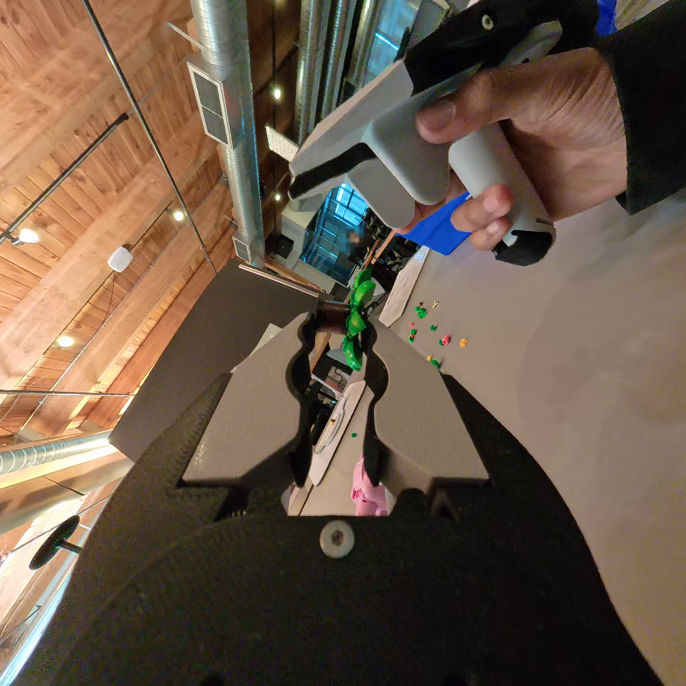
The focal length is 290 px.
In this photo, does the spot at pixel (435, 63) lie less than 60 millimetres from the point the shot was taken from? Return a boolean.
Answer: False
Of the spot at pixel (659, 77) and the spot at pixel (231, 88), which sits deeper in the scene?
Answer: In terms of distance to the camera, between the spot at pixel (659, 77) and the spot at pixel (231, 88) the larger belongs to the spot at pixel (231, 88).
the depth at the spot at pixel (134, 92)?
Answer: Along the camera's viewing axis, the spot at pixel (134, 92) is 2702 millimetres out.
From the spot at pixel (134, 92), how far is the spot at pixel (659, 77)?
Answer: The vector from the spot at pixel (134, 92) to the spot at pixel (659, 77) has a length of 4009 millimetres.
